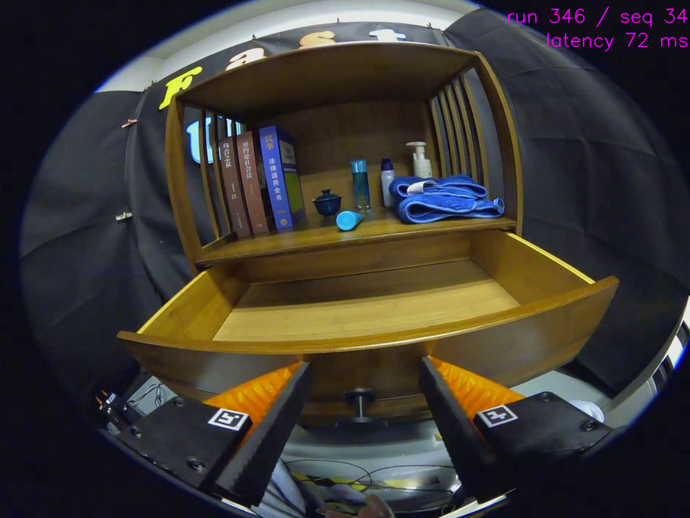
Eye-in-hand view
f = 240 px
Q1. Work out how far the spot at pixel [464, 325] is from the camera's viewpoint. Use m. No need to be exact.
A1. About 0.13 m.

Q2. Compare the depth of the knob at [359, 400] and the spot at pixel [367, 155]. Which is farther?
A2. The spot at pixel [367, 155].

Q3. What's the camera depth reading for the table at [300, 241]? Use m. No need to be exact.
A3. About 0.36 m.

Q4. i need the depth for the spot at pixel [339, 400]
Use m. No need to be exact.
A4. About 0.15 m.

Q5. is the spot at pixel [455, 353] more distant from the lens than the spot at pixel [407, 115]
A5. No.

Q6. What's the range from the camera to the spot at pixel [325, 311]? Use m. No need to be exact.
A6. About 0.37 m.

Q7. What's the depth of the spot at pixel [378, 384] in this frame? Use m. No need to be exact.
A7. About 0.14 m.

